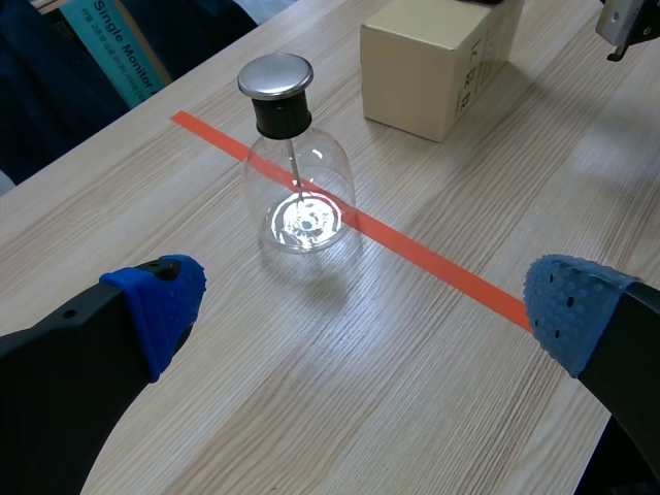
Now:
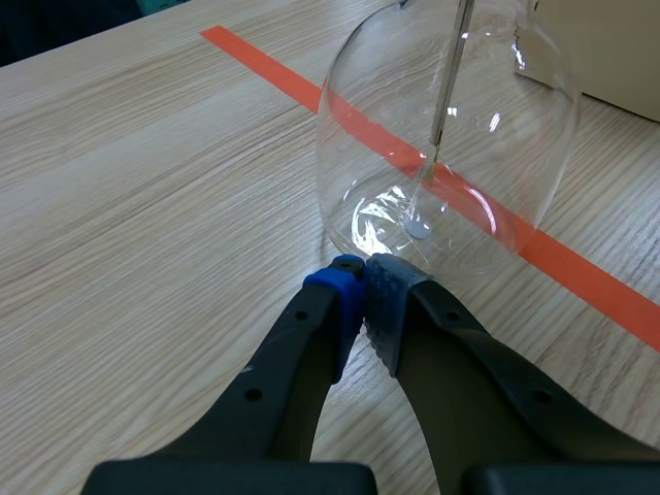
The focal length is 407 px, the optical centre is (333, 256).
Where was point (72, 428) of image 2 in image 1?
hidden
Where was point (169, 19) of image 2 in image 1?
[148, 110]
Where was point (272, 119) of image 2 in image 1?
[225, 173]
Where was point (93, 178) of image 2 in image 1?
[133, 226]
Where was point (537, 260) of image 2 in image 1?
[365, 229]
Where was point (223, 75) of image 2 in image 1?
[191, 148]
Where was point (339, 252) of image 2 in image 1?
[269, 242]
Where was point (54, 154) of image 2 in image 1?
[105, 215]
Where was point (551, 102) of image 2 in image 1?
[381, 136]
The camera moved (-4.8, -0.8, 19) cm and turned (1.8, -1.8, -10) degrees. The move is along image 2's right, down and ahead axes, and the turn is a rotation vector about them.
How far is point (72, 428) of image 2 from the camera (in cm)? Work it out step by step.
Match in image 1: hidden, so can't triangulate
Depth: about 14.7 cm
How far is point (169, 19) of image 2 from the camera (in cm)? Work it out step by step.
Match in image 1: (148, 110)
Lens distortion: small
With the camera's turn undone = (148, 110) rotated by (-1.8, 1.8, 10) degrees = (191, 98)
Parallax in y = 98 - 19 = 79 px
Pixels from centre = 98 - 256 = -158 px
Depth = (focal length * move down - pixels from centre * move ahead) / parallax = (407 * (-0.8) - (-158) * 19) / 79 = (-325.6 - (-3002)) / 79 = 2676.4 / 79 = 33.9 cm
